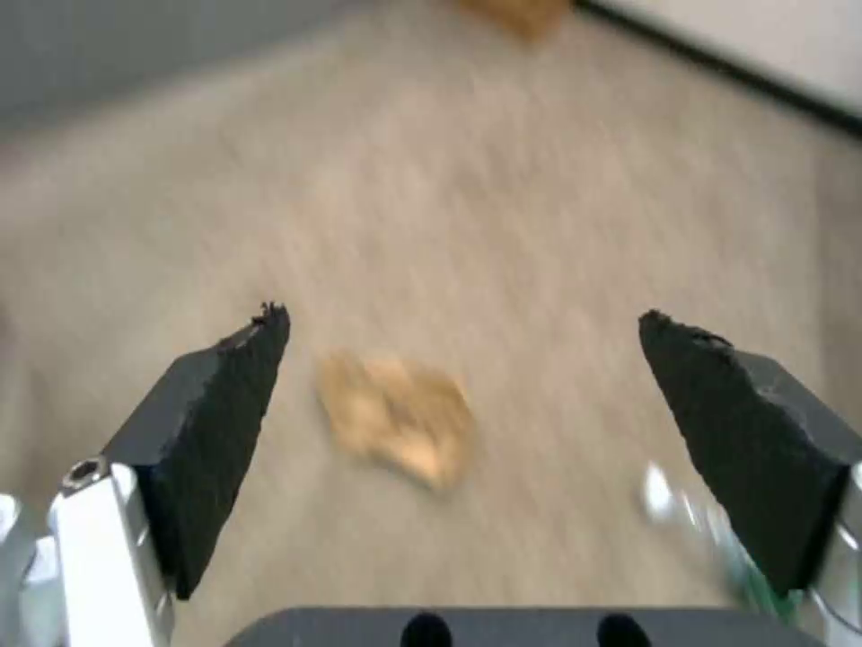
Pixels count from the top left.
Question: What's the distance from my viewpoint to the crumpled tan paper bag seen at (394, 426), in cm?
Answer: 49.0

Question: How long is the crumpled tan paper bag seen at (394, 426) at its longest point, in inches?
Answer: 7.8

